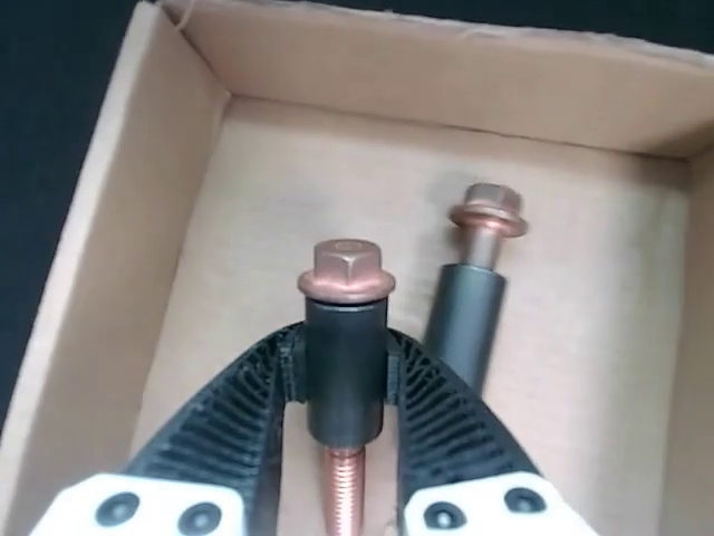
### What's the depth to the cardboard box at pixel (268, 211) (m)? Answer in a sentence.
The cardboard box at pixel (268, 211) is at a depth of 0.161 meters.

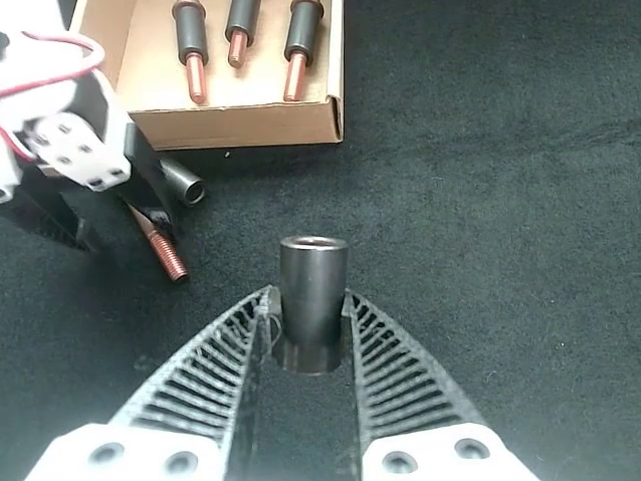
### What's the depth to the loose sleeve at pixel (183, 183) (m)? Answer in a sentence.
The loose sleeve at pixel (183, 183) is at a depth of 0.247 meters.

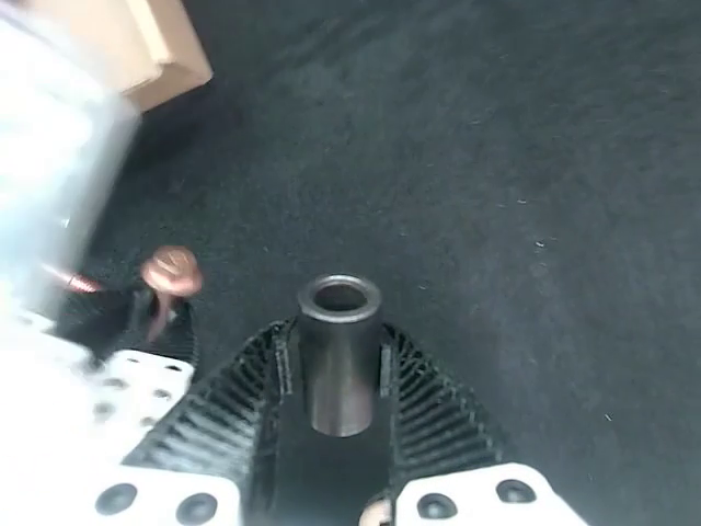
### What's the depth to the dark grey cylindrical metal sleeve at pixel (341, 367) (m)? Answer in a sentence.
The dark grey cylindrical metal sleeve at pixel (341, 367) is at a depth of 0.114 meters.

